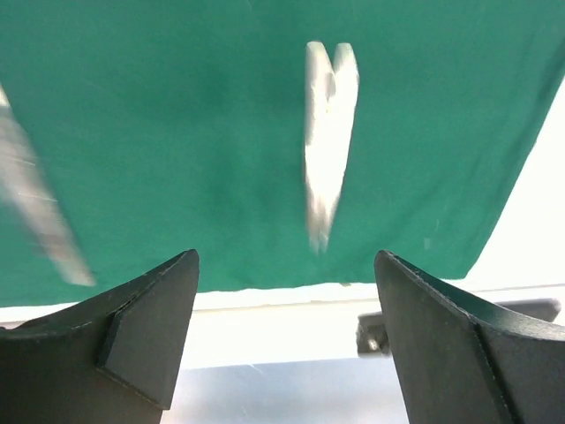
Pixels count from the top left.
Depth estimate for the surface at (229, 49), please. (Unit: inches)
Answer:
approximately 7.0 in
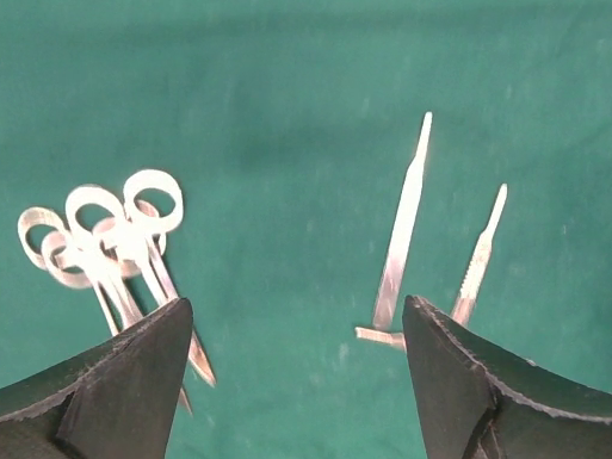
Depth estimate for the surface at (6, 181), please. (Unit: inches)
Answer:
approximately 8.7 in
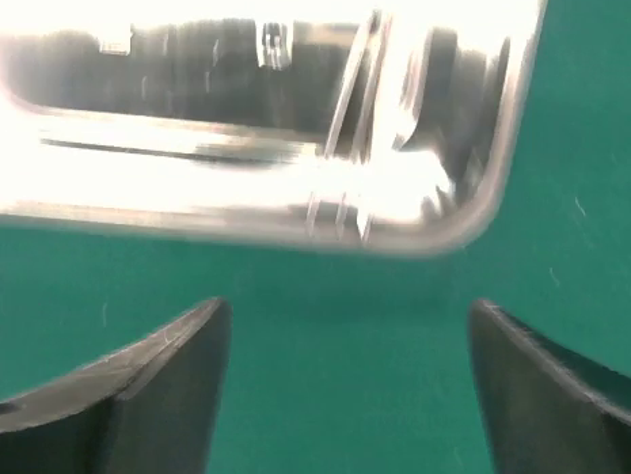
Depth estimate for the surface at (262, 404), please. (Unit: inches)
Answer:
approximately 10.8 in
